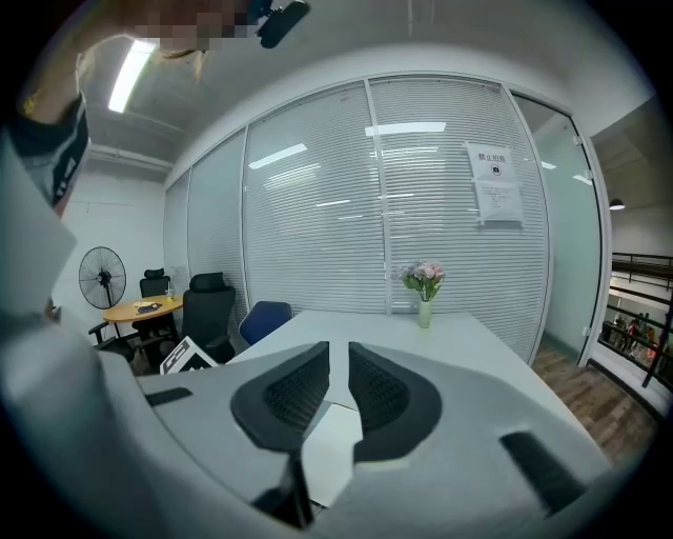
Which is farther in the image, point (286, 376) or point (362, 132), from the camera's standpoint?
point (362, 132)

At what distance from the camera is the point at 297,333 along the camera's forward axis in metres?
0.709

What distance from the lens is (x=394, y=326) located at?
0.712 metres

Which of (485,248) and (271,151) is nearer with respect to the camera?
(485,248)

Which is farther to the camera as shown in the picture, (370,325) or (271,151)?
(271,151)

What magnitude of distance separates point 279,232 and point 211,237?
32.95 inches

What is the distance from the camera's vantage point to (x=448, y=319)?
27.22 inches

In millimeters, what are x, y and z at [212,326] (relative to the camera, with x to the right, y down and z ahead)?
(-993, 475, 1008)

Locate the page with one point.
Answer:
[334, 441]

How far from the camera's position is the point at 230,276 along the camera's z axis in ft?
4.002

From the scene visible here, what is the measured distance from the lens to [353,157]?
852 mm

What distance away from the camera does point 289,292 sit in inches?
41.70

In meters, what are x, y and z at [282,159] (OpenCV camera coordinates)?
(-0.415, -0.770, 0.987)

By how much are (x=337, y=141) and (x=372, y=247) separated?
0.725 metres

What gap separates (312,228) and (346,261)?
0.293 meters

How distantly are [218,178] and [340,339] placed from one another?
5.720 feet

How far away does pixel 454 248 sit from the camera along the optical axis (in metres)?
0.740

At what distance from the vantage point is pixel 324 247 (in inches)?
37.71
